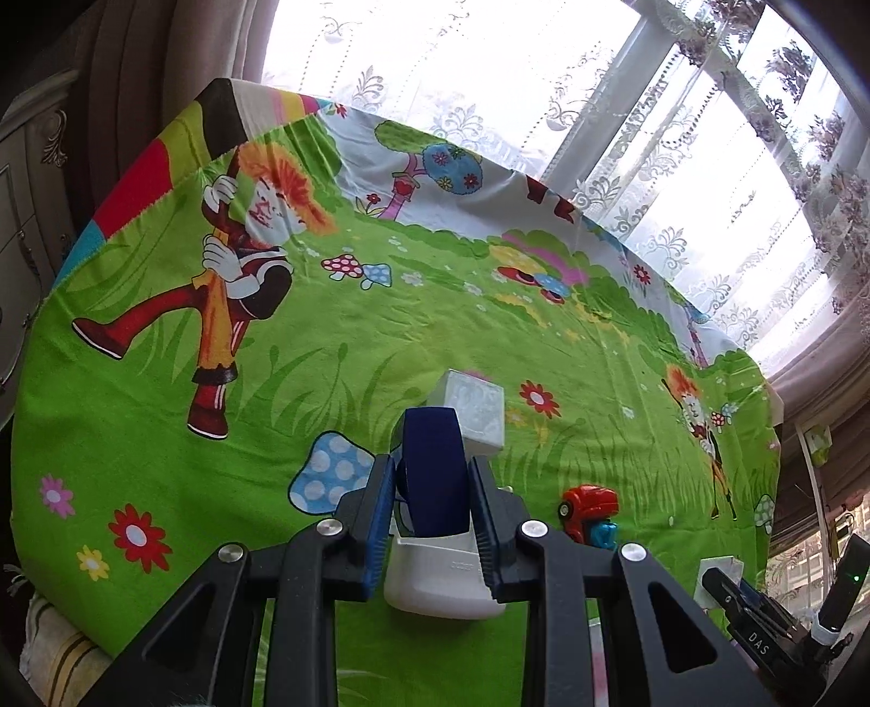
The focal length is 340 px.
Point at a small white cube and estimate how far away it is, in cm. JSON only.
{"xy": [478, 401], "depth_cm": 19.3}
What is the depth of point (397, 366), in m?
0.230
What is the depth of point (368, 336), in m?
0.238
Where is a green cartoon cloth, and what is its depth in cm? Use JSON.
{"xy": [291, 266], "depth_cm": 24.8}
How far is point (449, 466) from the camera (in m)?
0.109
